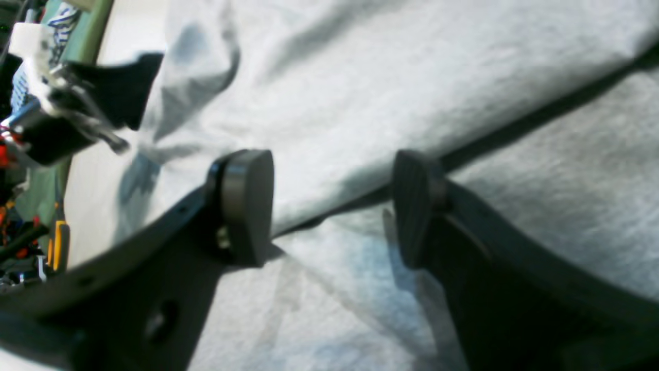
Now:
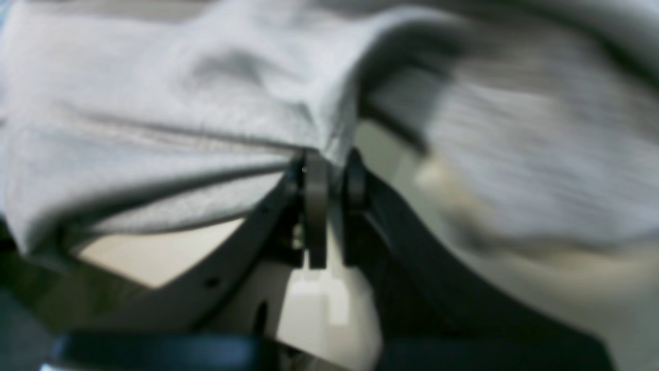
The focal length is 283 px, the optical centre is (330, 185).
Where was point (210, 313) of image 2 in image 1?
on the gripper
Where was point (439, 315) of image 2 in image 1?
on the gripper
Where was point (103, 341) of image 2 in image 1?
on the gripper
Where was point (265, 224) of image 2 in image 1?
on the gripper
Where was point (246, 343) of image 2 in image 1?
on the gripper
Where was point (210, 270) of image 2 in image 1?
on the gripper
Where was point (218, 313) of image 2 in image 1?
on the gripper
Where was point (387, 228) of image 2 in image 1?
on the gripper
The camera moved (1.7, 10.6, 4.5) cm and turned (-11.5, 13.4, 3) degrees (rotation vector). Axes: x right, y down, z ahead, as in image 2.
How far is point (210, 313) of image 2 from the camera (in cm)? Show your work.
In image 1: it moves with the camera, so can't triangulate
Depth by eye ≈ 5.1 cm
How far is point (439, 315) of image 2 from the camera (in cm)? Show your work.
In image 1: it moves with the camera, so can't triangulate
Depth by eye ≈ 5.1 cm
